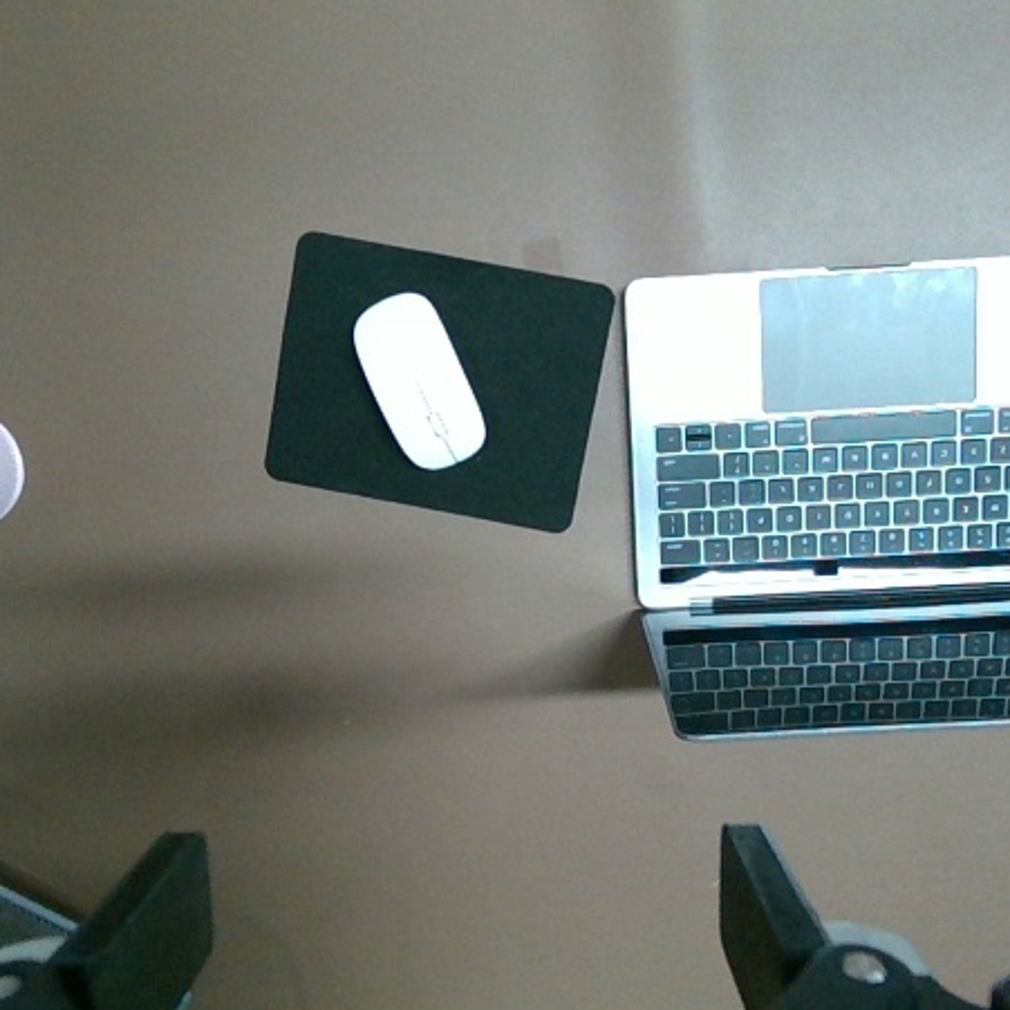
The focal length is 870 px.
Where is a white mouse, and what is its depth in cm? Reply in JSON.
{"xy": [415, 375], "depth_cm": 53.9}
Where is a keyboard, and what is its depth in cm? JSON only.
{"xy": [982, 478], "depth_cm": 55.3}
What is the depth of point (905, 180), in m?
0.53
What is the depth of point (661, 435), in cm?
55.5
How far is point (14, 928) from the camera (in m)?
0.59
